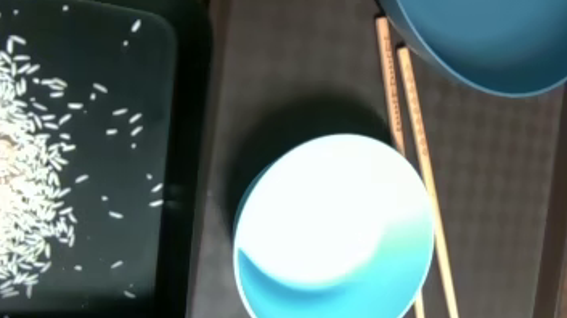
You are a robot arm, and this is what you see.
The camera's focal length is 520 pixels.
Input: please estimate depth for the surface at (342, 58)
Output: 32.5cm
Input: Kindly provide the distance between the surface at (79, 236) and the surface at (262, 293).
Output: 10.0cm
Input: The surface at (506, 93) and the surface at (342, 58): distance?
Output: 10.6cm
